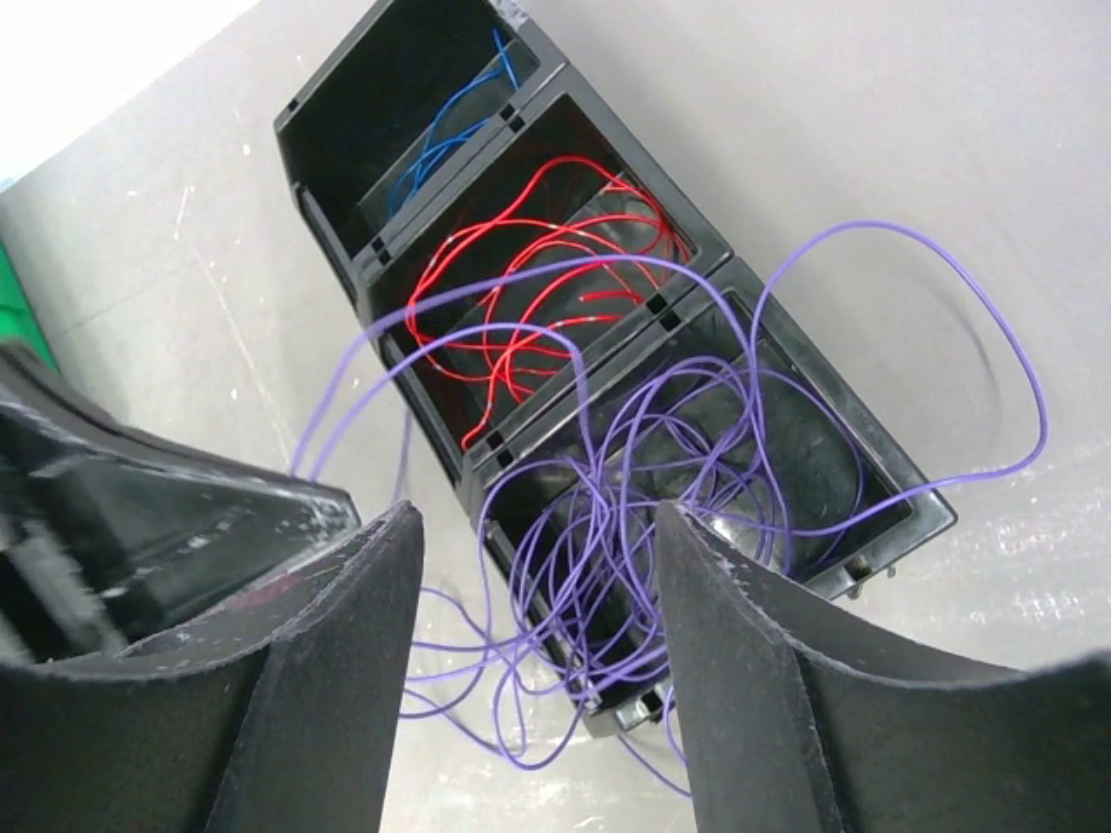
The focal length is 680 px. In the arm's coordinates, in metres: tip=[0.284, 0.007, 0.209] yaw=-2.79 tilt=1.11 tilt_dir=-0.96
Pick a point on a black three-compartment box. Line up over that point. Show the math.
Black three-compartment box: pixel (464, 77)
Going straight down, the gripper lands at: (731, 530)
Error right in the picture ≈ -0.134 m
Error up in the picture ≈ 0.259 m
Picture right, in the arm's axes = (cos(yaw), sin(yaw)) = (cos(-2.79), sin(-2.79)) = (-0.939, -0.344)
Picture up, in the arm's axes = (-sin(yaw), cos(yaw)) = (0.344, -0.939)
Move = error right * picture right + error up * picture up = -0.134 * (-0.939, -0.344) + 0.259 * (0.344, -0.939) = (0.215, -0.197) m
Target = tip + move = (0.284, 0.007) + (0.215, -0.197) = (0.499, -0.190) m
Distance to move = sqrt(0.215^2 + (-0.197)^2) = 0.292 m
Lined up before the move (within 0.02 m)? 0.292 >= 0.02, so no
